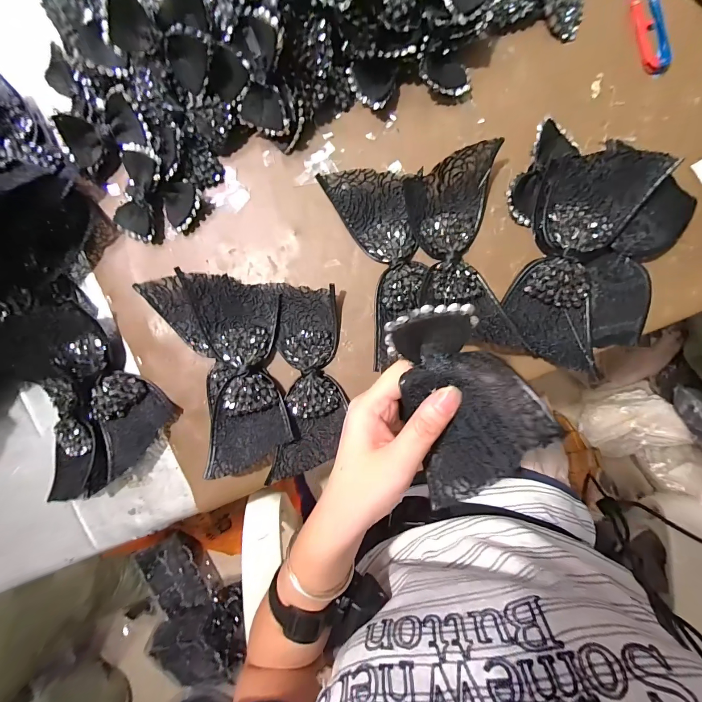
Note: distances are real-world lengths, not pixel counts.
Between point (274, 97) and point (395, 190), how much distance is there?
0.15 meters

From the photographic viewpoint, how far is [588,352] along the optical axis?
316 millimetres

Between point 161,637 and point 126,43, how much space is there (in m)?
1.43

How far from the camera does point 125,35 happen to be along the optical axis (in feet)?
0.99

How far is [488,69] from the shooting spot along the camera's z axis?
347 mm

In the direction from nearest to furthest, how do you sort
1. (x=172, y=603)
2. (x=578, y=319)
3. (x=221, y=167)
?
(x=578, y=319) → (x=221, y=167) → (x=172, y=603)

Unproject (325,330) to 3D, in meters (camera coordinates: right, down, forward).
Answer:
(-0.028, -0.023, 0.359)

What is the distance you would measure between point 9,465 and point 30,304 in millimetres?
205

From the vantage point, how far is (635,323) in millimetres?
322

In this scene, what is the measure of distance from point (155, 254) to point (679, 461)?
1.32 m

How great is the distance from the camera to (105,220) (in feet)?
1.24

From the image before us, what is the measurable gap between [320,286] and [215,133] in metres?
0.19

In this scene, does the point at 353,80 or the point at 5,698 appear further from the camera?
the point at 5,698

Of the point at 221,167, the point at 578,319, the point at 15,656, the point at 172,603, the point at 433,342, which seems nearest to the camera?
the point at 433,342

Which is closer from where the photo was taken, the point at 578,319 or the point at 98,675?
the point at 578,319

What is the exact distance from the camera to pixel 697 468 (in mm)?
849

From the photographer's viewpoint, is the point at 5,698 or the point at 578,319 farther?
the point at 5,698

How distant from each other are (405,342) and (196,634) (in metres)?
1.27

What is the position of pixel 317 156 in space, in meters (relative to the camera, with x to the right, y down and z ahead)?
(-0.036, -0.213, 0.361)

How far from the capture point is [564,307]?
32.6 cm

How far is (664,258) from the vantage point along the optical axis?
332 mm

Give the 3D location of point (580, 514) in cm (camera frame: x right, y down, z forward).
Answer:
(27.3, 19.3, 39.3)

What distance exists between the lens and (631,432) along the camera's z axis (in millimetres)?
921
